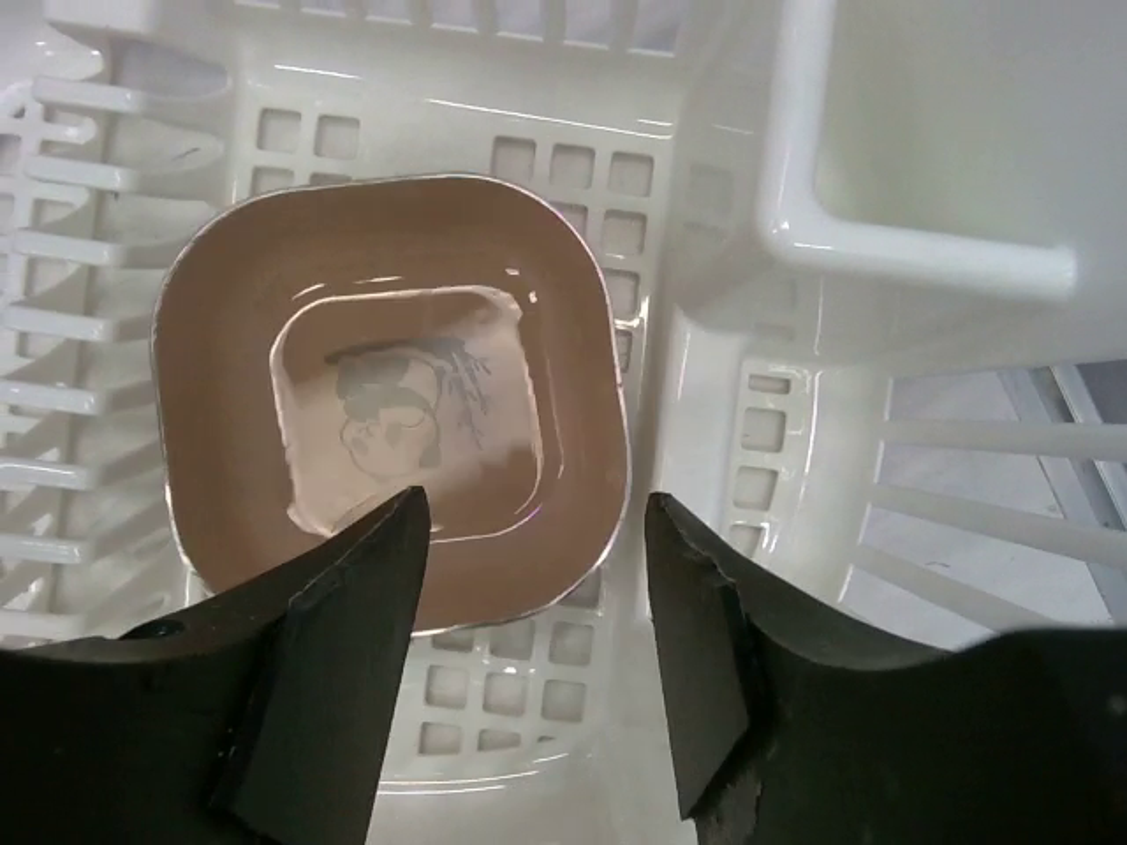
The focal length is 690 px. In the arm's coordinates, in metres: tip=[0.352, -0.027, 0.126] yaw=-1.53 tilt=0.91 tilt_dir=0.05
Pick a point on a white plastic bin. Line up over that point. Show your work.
White plastic bin: at (772, 224)
Going straight down, the gripper lands at: (550, 486)
Error right in the image ≈ 0.053 m
Error up in the image ≈ 0.065 m
Image right, in the arm's axes = (cos(yaw), sin(yaw)) = (cos(-1.53), sin(-1.53)) = (0.041, -0.999)
Image up, in the arm's axes = (-sin(yaw), cos(yaw)) = (0.999, 0.041)
Move = error right · image right + error up · image up = 0.053 · (0.041, -0.999) + 0.065 · (0.999, 0.041) = (0.067, -0.050) m
Target = tip + move = (0.352, -0.027) + (0.067, -0.050) = (0.419, -0.077) m
Length of the move = √(0.067² + (-0.050)²) = 0.084 m
Lined up to begin with (within 0.02 m)? 0.084 ≥ 0.02, so no
